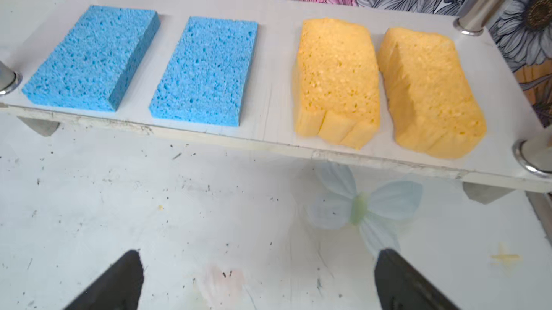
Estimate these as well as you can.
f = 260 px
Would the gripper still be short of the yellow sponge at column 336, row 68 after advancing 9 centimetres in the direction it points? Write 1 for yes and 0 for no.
1

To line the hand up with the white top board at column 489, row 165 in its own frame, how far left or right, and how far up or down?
right by 17.8 centimetres / down by 3.2 centimetres

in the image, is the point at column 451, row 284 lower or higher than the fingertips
lower

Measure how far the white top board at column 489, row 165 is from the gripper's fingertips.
about 20.6 centimetres

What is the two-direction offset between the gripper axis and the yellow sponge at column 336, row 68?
right by 6.4 centimetres / up by 2.7 centimetres

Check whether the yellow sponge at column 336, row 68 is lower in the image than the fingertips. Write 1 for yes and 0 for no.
0

